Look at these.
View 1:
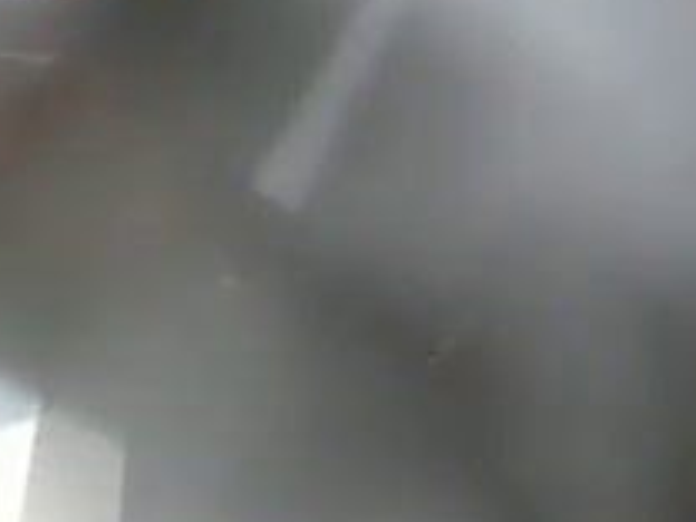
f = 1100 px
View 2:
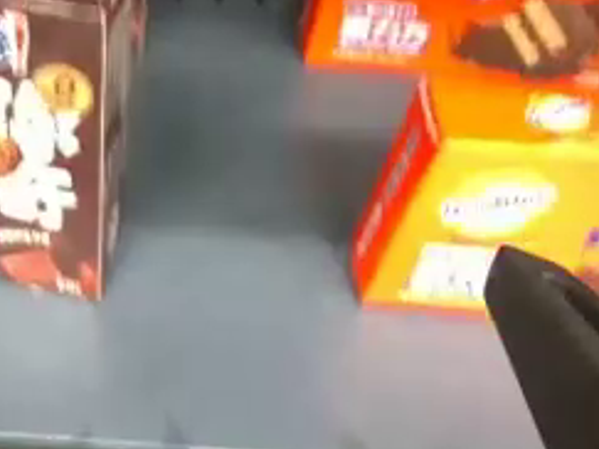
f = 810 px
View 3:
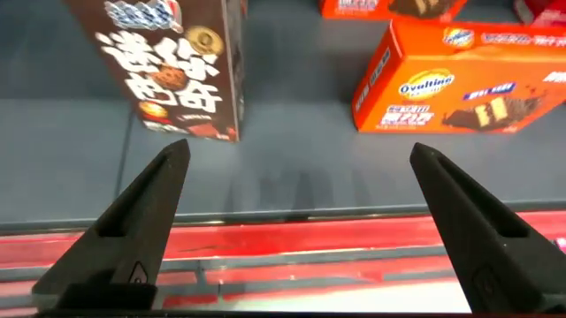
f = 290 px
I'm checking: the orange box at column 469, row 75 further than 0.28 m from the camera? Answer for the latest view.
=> no
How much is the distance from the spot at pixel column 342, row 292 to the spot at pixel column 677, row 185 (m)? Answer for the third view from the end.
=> ~0.078 m
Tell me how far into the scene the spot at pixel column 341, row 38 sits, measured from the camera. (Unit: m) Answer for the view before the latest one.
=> ~0.460 m
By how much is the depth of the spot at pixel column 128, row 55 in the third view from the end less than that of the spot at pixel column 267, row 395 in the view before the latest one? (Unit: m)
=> 0.099 m
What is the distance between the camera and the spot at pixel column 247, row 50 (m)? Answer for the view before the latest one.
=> ~0.469 m
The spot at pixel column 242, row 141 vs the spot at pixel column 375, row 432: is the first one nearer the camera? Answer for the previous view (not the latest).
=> no
